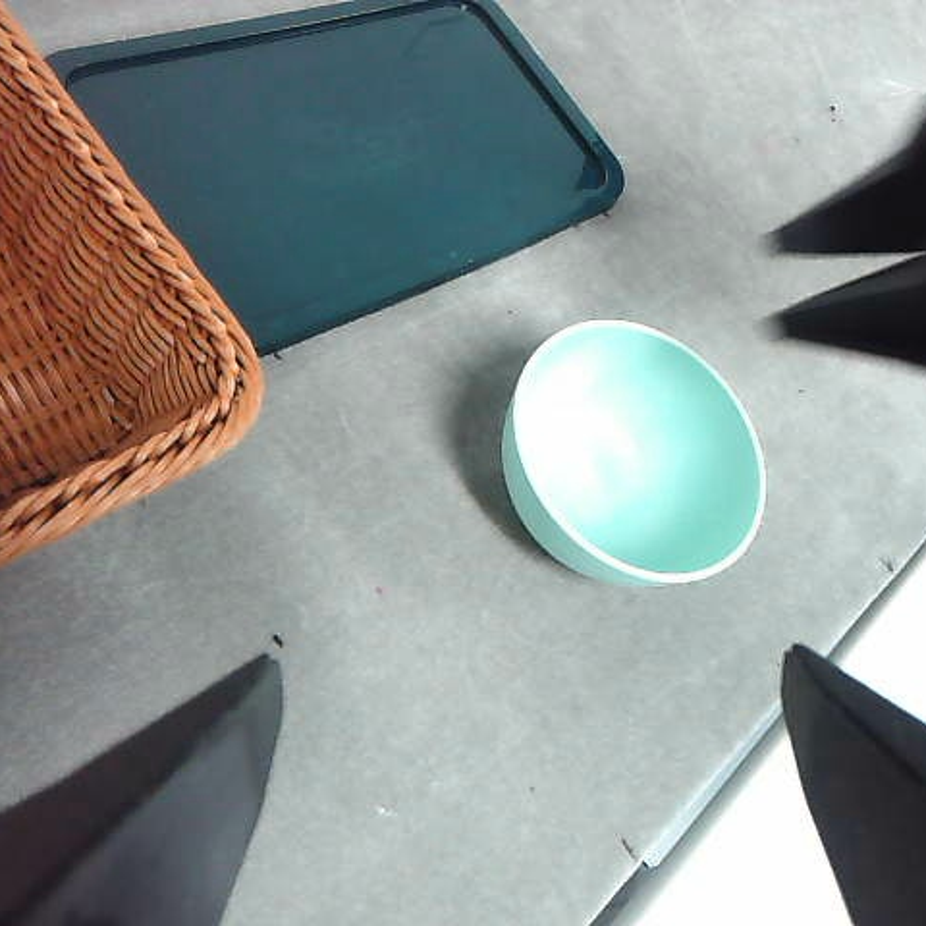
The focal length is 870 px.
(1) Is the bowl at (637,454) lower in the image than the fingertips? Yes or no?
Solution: No.
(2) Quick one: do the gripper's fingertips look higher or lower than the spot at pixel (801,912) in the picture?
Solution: The gripper's fingertips are higher in the picture.
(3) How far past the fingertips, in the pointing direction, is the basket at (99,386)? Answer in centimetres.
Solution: I'd say 21.0 centimetres.
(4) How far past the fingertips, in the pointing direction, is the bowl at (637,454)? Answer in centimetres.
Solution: I'd say 30.3 centimetres.
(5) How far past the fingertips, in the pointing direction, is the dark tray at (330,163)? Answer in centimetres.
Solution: I'd say 34.3 centimetres.
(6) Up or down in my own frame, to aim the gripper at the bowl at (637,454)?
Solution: In the gripper frame, pointing straight at the bowl at (637,454) requires the gripper to move down.
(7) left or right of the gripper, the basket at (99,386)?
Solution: Hmm, left.
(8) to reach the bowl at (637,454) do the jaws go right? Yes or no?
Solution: yes
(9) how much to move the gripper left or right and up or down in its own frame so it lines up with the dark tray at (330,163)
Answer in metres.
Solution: Move 0.100 metres to the left and 0.059 metres up.
